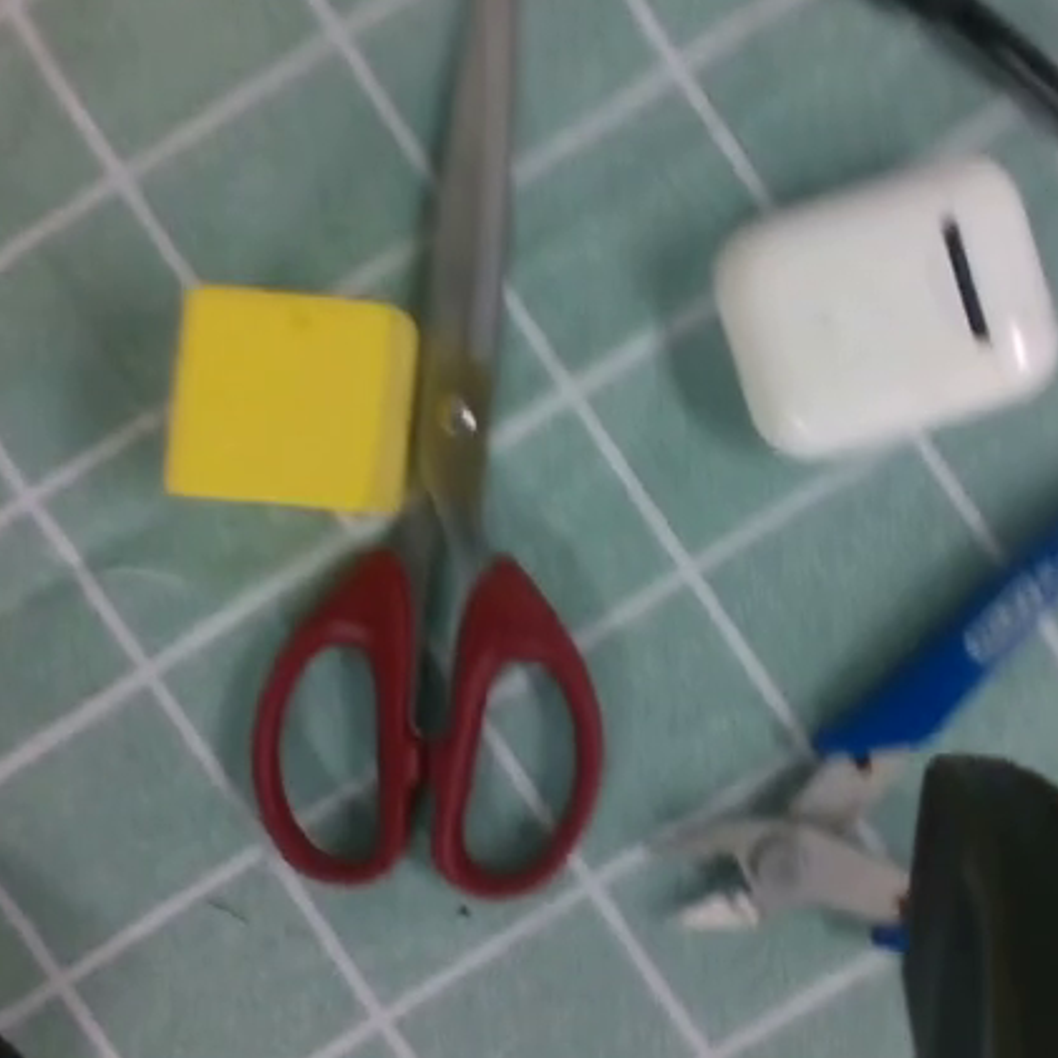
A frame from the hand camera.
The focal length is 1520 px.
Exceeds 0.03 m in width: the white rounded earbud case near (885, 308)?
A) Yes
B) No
A) Yes
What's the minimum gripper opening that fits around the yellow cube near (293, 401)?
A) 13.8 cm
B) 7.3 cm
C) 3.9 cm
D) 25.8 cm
C) 3.9 cm
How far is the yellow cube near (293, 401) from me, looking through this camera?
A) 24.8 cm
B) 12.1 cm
A) 24.8 cm
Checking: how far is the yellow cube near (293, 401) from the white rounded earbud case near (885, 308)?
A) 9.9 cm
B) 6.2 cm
A) 9.9 cm
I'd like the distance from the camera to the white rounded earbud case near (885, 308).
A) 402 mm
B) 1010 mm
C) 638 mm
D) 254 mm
D) 254 mm
